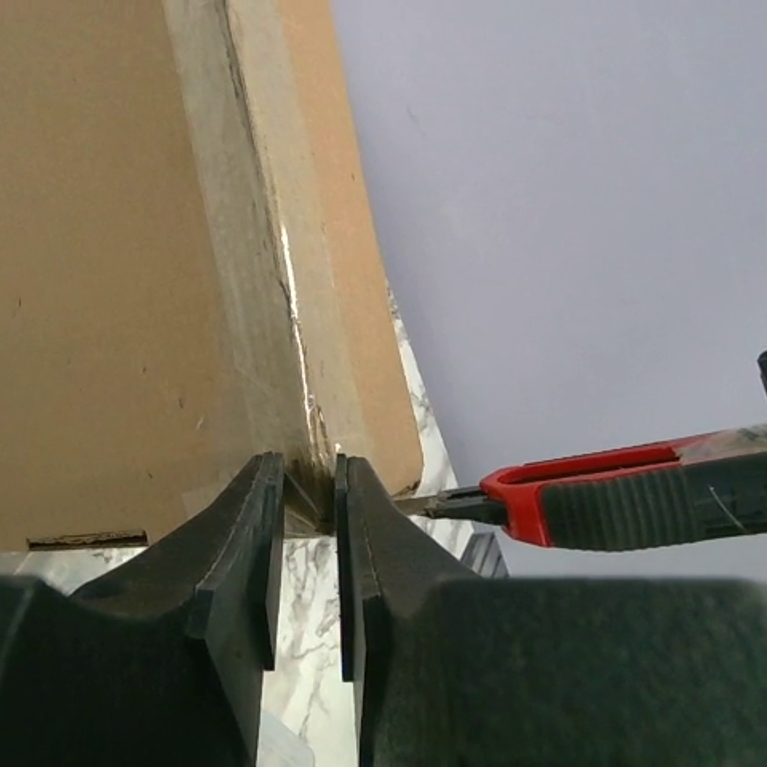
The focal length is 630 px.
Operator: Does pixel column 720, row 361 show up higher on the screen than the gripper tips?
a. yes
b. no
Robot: a. yes
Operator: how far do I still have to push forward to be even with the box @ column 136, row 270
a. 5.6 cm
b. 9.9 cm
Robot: a. 5.6 cm
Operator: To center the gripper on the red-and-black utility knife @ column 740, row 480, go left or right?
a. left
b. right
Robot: b. right
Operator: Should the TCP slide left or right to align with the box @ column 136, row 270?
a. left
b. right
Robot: a. left
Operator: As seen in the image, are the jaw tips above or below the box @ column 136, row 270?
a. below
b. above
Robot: a. below
